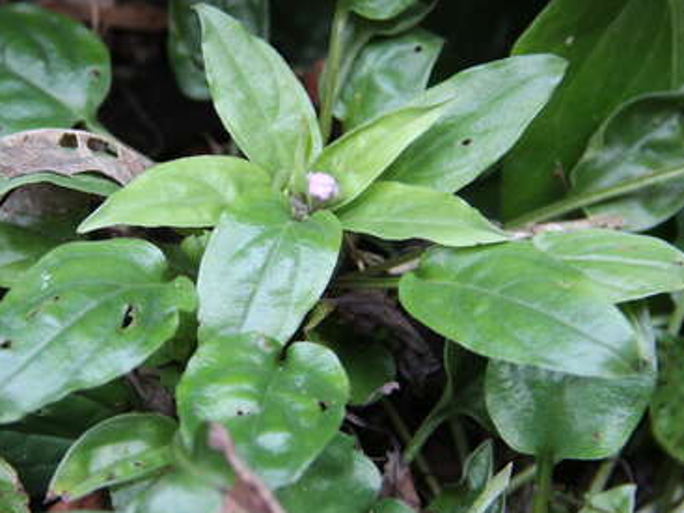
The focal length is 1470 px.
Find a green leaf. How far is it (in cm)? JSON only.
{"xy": [520, 310], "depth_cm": 30.4}
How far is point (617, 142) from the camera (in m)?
0.372
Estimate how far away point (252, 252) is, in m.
0.312
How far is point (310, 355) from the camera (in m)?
0.308
